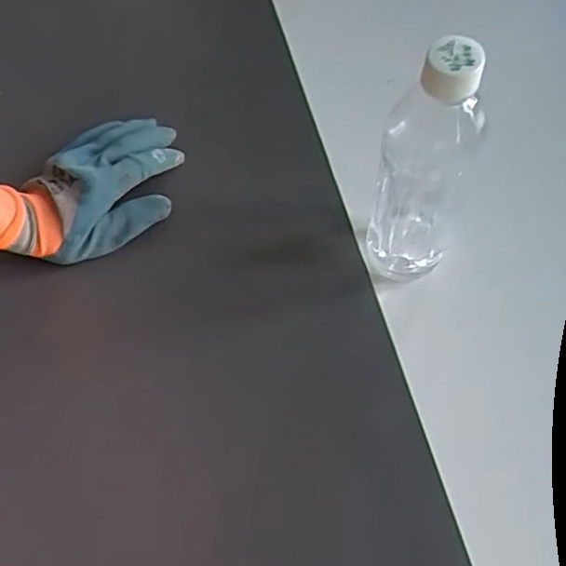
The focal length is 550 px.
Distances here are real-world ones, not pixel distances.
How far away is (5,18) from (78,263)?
0.83m

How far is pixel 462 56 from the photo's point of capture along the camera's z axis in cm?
29.0

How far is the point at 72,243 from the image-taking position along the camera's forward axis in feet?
1.50

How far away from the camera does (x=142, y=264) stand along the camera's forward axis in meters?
0.48

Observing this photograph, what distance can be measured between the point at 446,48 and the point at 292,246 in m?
0.22

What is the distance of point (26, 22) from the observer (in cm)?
105.1

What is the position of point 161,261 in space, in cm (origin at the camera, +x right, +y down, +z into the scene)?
(-10.5, -1.9, 47.7)

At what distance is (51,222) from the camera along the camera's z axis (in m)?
0.45

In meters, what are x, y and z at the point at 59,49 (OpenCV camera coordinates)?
(-0.437, -0.455, 1.076)

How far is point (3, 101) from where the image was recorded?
122.0 centimetres

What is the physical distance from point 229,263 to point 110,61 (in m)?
0.81

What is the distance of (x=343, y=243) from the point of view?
0.47m

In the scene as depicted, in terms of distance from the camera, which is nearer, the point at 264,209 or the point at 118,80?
the point at 264,209

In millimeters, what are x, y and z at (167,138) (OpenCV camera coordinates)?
(-110, -137, 523)

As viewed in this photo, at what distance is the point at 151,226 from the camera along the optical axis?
48.4 cm

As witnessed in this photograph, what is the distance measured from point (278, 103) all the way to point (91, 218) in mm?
256

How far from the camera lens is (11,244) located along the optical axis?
1.454 ft

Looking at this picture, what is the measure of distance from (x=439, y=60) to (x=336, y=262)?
20.1 centimetres

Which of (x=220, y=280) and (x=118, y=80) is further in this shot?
(x=118, y=80)

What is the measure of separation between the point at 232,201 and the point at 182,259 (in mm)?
71
